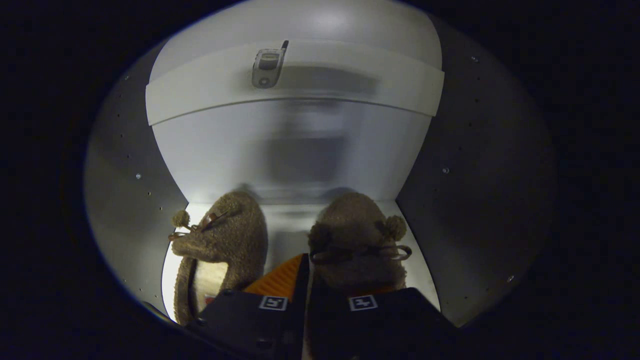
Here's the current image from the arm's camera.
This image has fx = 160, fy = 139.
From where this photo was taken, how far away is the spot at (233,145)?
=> 15.1 centimetres
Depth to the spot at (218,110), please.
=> 12.0 centimetres
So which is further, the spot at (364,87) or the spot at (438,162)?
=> the spot at (438,162)
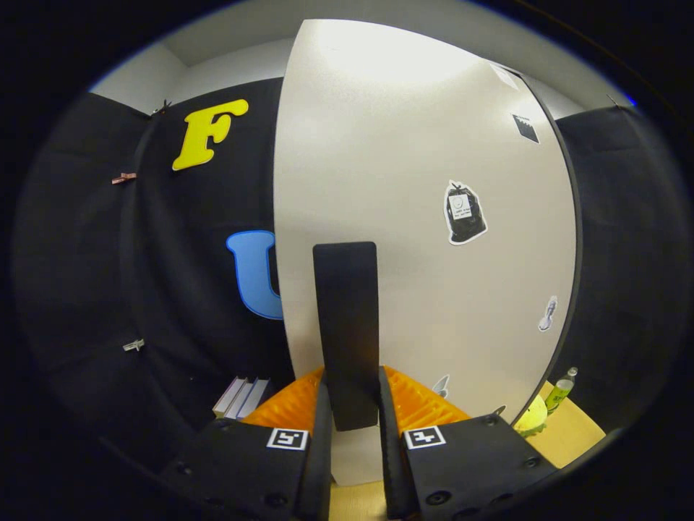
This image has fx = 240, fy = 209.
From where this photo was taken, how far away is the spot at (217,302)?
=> 66.3 centimetres
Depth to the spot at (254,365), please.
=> 68.9 centimetres
